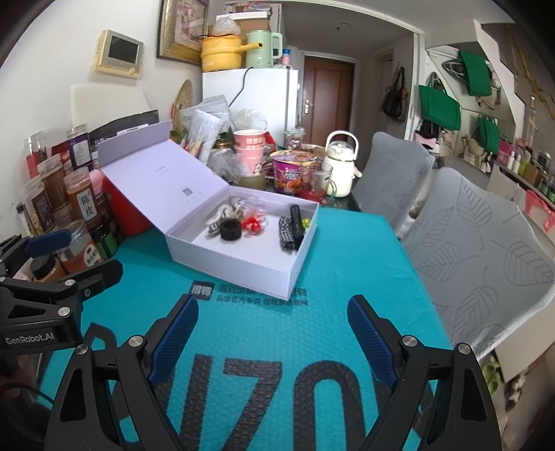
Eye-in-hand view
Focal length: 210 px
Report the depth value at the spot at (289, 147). Estimated at 87.9 centimetres.
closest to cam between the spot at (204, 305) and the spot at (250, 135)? The spot at (204, 305) is closer to the camera.
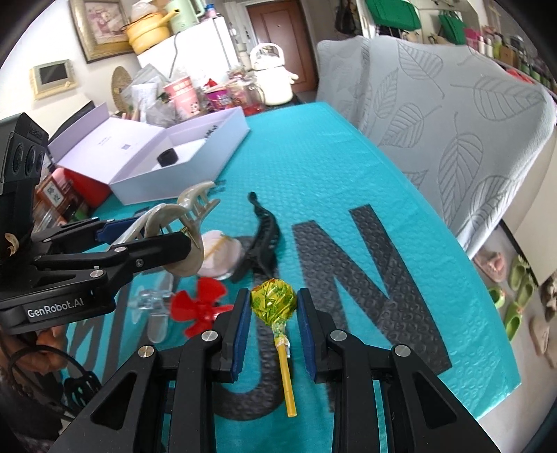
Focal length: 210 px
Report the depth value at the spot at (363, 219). Estimated at 19.6 centimetres.
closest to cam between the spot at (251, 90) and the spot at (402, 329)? The spot at (402, 329) is closer to the camera.
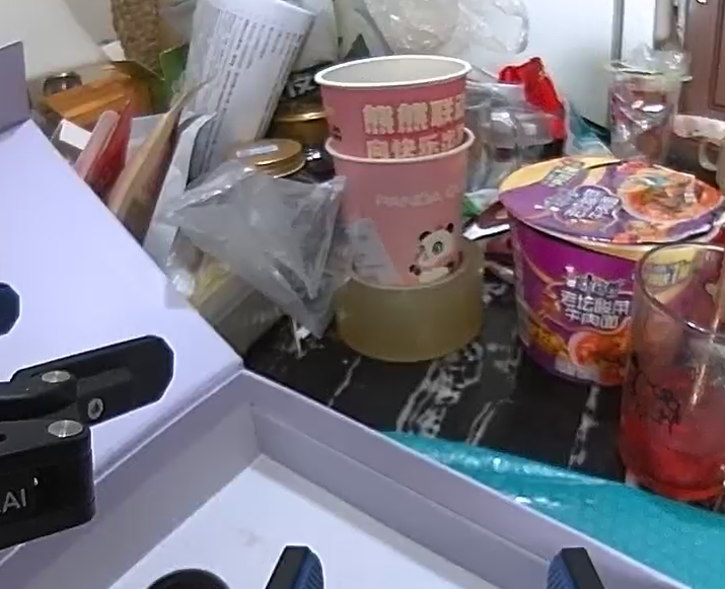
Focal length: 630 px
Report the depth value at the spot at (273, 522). Estimated at 27.9 centimetres.
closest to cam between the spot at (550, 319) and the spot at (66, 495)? The spot at (66, 495) is closer to the camera.
